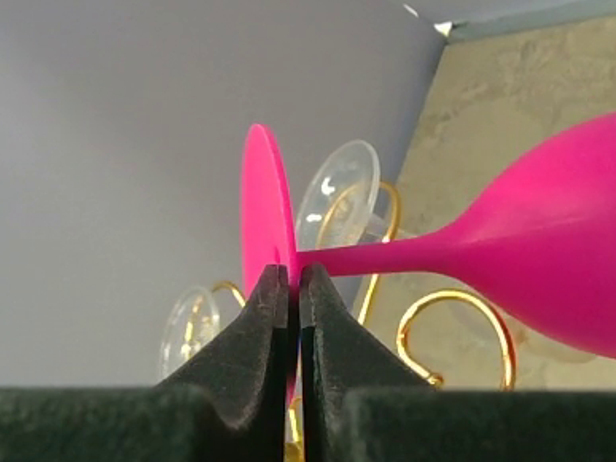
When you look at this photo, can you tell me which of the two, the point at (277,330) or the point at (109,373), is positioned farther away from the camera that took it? point at (109,373)
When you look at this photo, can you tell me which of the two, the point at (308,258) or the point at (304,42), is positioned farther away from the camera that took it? point at (304,42)
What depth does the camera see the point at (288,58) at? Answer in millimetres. 776
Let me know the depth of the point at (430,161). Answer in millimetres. 784
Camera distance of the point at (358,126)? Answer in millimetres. 838
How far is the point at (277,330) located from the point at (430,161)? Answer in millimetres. 708
